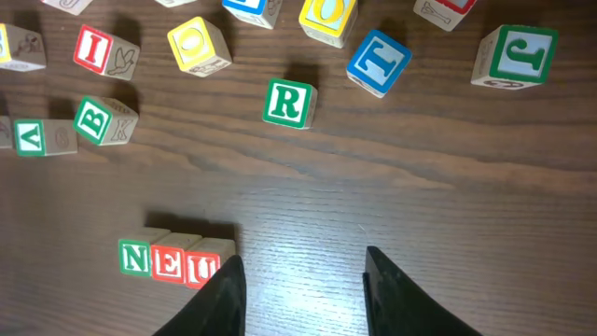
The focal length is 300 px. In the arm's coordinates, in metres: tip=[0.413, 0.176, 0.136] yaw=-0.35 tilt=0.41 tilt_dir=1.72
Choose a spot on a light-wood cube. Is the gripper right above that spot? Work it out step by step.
Light-wood cube: at (198, 43)
Going straight down, the gripper lands at: (334, 199)
Gap right in the image ≈ -0.093 m
Gap up in the image ≈ 0.112 m
Image right, in the arm's axes = (cos(yaw), sin(yaw)) = (cos(-0.35), sin(-0.35)) = (0.939, -0.343)
Image up, in the arm's axes = (-sin(yaw), cos(yaw)) = (0.343, 0.939)
Move = gap right × image right + gap up × image up = -0.093 × (0.939, -0.343) + 0.112 × (0.343, 0.939) = (-0.049, 0.137) m
Target = tip + move = (0.413, 0.176) + (-0.049, 0.137) = (0.364, 0.313) m
Distance to move = √((-0.049)² + 0.137²) = 0.145 m
Lined up (within 0.02 m)? 0.145 ≥ 0.02, so no
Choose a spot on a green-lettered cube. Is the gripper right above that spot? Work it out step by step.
Green-lettered cube: at (291, 101)
Going straight down, the gripper lands at: (334, 199)
Gap right in the image ≈ -0.027 m
Gap up in the image ≈ 0.071 m
Image right, in the arm's axes = (cos(yaw), sin(yaw)) = (cos(-0.35), sin(-0.35)) = (0.939, -0.343)
Image up, in the arm's axes = (-sin(yaw), cos(yaw)) = (0.343, 0.939)
Move = gap right × image right + gap up × image up = -0.027 × (0.939, -0.343) + 0.071 × (0.343, 0.939) = (-0.001, 0.076) m
Target = tip + move = (0.413, 0.176) + (-0.001, 0.076) = (0.412, 0.252) m
Distance to move = √((-0.001)² + 0.076²) = 0.076 m
Lined up (within 0.02 m)? 0.076 ≥ 0.02, so no
